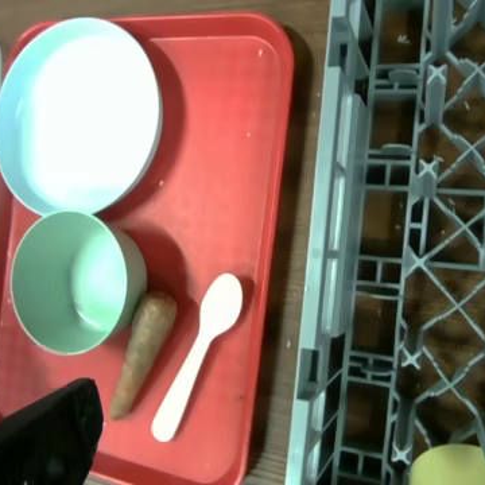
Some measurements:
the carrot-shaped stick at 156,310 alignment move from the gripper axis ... left: 12 centimeters, then down: 12 centimeters
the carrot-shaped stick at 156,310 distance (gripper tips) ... 28 centimeters
